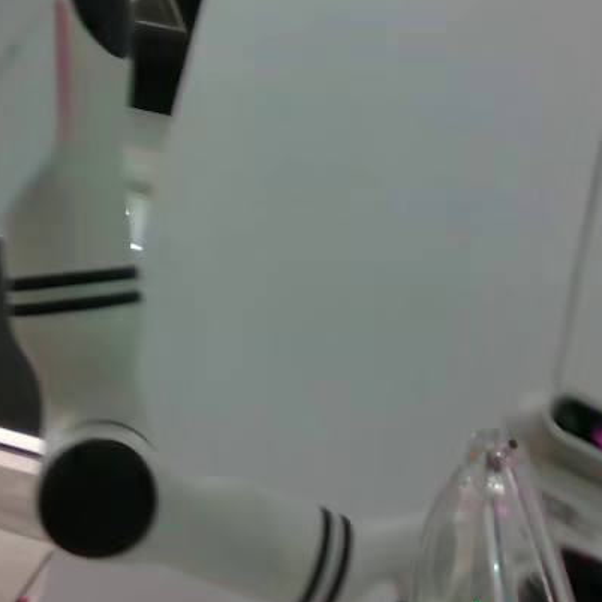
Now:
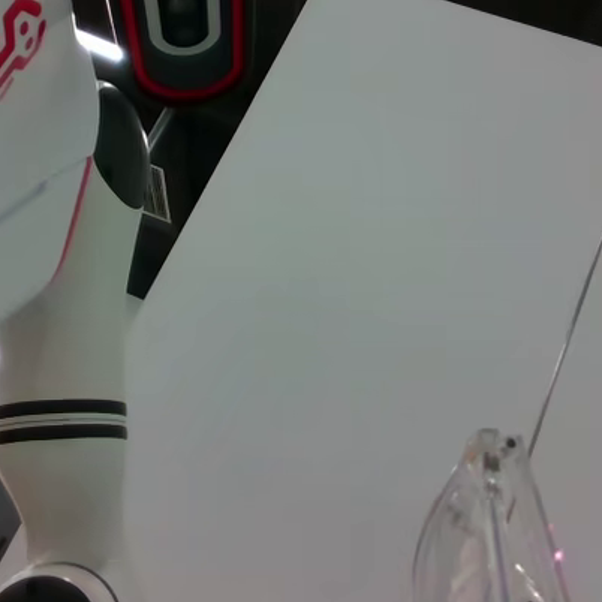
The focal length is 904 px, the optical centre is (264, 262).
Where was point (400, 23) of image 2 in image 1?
out of view
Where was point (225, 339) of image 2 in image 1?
[259, 154]
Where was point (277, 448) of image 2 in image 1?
[332, 253]
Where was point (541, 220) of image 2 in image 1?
out of view
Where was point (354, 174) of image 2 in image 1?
out of view
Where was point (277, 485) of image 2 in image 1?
[338, 289]
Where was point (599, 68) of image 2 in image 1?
out of view
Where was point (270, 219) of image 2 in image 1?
[283, 17]
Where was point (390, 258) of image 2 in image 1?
[416, 34]
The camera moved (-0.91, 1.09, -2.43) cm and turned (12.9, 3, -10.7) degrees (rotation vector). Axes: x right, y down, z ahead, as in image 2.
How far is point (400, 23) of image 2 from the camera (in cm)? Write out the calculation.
In image 1: out of view, so can't triangulate
Depth ≈ 92.9 cm
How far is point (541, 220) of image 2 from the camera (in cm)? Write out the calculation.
In image 1: out of view, so can't triangulate
Depth ≈ 83.7 cm
